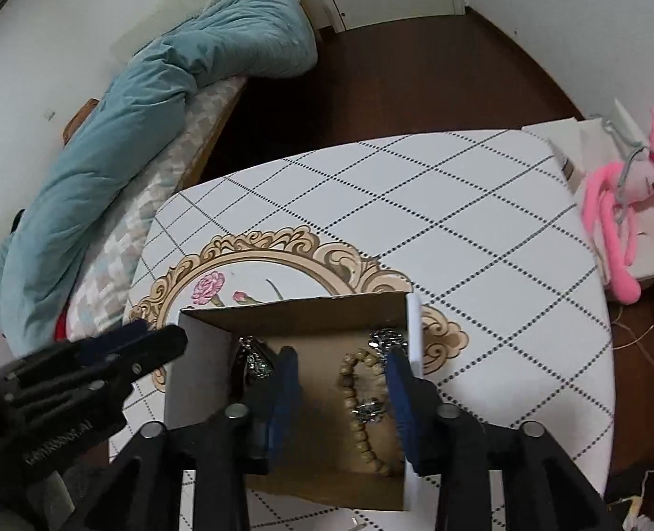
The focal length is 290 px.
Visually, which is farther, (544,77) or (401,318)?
(544,77)

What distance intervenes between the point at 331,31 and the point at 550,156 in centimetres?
206.6

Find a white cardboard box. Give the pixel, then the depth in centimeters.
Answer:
(196, 371), 21.2 centimeters

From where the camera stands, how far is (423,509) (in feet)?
0.478

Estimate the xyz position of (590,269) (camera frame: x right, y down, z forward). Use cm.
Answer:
(21.8, -0.1, 16.7)

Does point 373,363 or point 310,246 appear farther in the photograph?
point 310,246

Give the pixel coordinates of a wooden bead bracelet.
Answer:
(360,436)

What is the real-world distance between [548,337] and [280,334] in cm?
21.6

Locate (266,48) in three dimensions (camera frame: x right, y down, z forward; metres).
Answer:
(-0.190, -0.655, 0.681)

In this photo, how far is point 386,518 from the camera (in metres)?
0.151

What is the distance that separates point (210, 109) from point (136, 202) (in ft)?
1.024

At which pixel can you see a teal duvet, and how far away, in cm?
(154,117), 43.2 cm

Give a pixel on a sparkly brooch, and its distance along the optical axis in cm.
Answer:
[385, 338], 20.5 cm

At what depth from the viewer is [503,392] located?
0.537ft

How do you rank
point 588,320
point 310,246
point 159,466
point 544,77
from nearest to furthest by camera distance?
point 159,466, point 588,320, point 310,246, point 544,77

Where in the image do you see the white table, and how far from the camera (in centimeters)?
(485, 225), 22.1 centimeters

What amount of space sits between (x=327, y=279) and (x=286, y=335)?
2.35 inches

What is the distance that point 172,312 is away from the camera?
1.025 feet

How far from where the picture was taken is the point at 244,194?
348 millimetres

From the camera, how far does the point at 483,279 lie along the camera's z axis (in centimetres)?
20.4

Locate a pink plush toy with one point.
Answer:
(635, 188)

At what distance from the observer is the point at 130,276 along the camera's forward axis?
15.88 inches

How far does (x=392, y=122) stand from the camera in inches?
37.98
